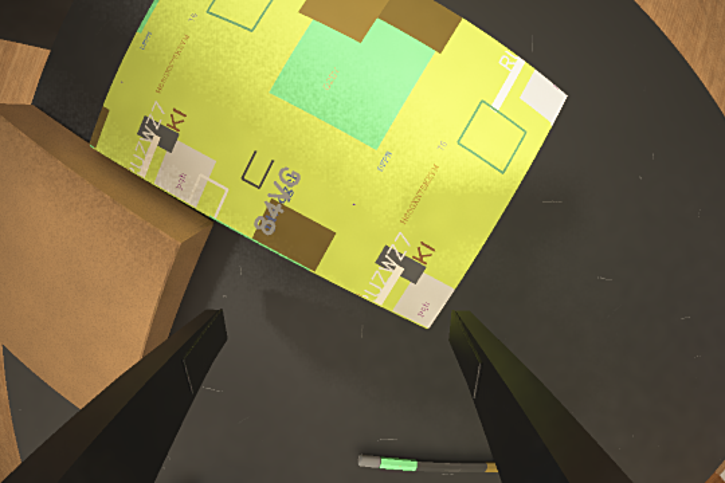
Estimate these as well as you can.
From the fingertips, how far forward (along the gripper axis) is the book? 24 mm
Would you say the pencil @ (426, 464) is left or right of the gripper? right
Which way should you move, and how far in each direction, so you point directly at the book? 1 mm left, 71 mm up
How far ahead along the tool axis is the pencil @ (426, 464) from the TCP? 34 mm
